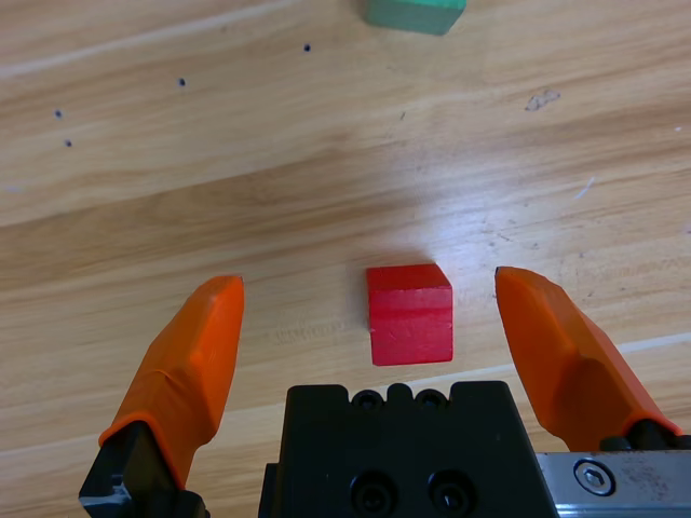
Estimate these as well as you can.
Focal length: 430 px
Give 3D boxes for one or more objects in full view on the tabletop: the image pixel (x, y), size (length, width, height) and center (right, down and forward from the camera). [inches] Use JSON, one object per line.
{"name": "red cube", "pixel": [410, 307], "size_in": [1.6, 1.5, 1.6], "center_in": [1.3, 1.0, 8.8]}

